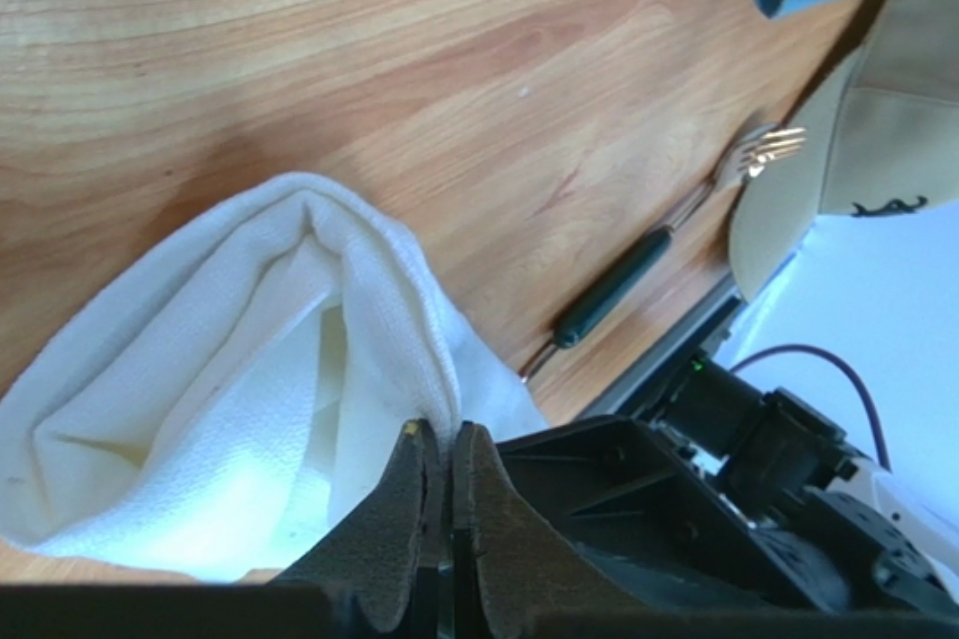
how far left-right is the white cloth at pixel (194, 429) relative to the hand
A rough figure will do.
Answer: 4 cm left
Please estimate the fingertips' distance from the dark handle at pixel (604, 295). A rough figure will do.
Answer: ~21 cm
